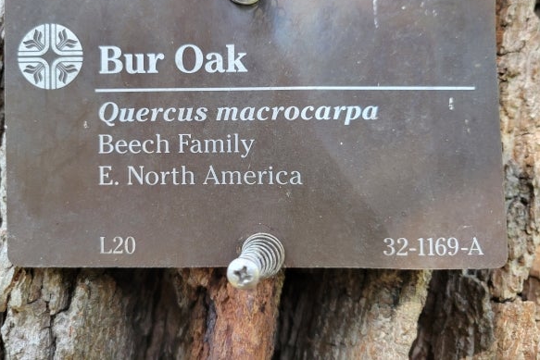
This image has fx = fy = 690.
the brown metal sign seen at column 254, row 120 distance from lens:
17.6 cm
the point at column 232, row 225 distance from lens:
17.6 cm
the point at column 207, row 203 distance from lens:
17.6 cm
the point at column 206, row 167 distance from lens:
17.7 cm
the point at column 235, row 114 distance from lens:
17.6 cm
